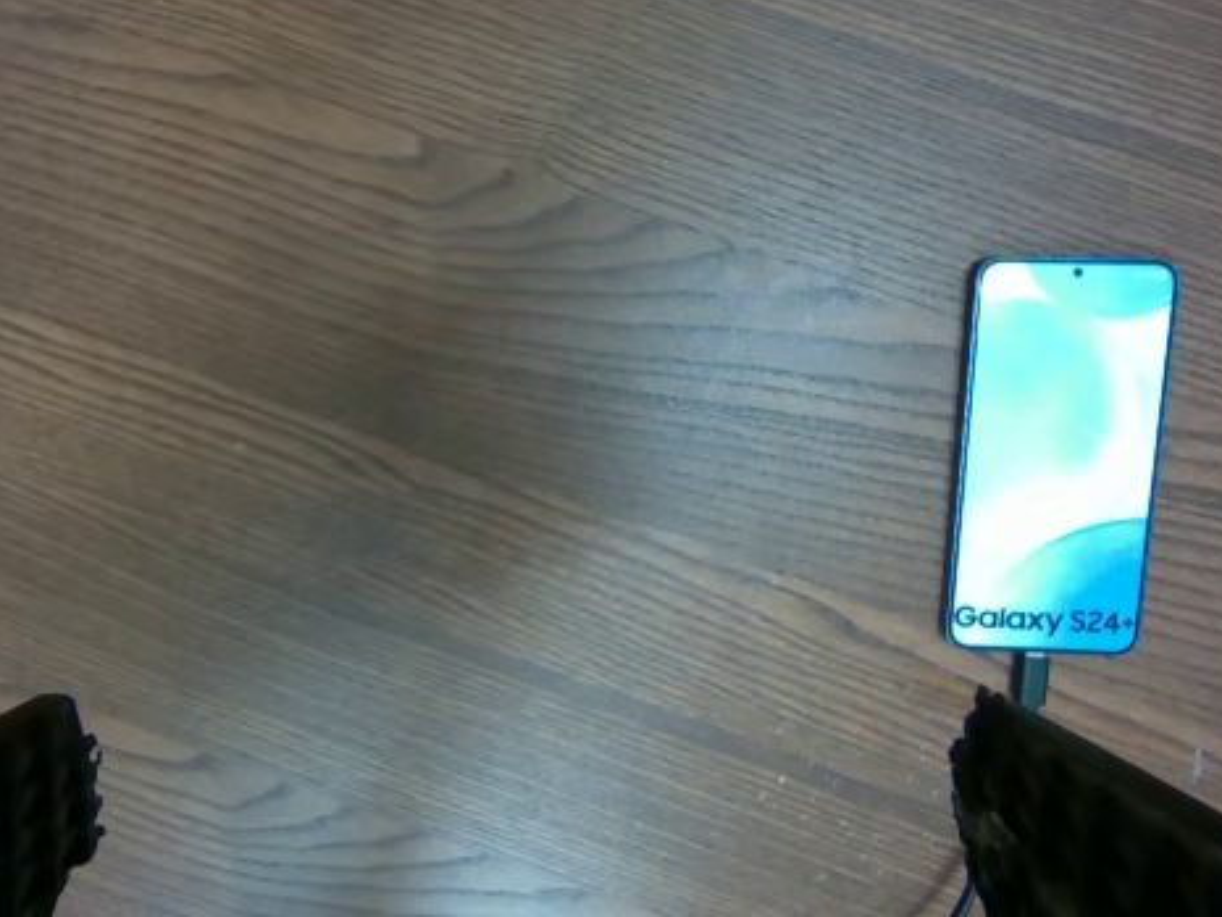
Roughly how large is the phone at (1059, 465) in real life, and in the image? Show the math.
Physical size ≈ 15.6 cm
Opposite edges: (1042, 651), (1078, 258)
Size in the image = √((1078 − 1042)² + (651 − 258)²) = 395 px
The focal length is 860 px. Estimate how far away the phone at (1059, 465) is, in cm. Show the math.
Depth = focal length × physical size ÷ size in the image = 860 × 15.6 ÷ 395 = 34.0 cm
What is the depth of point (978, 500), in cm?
34.0
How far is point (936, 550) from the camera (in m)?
0.35
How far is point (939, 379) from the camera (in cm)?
34.3
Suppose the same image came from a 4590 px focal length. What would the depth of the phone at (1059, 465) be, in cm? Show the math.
Depth = focal length × physical size ÷ size in the image = 4590 × 15.6 ÷ 395 = 181.3 cm
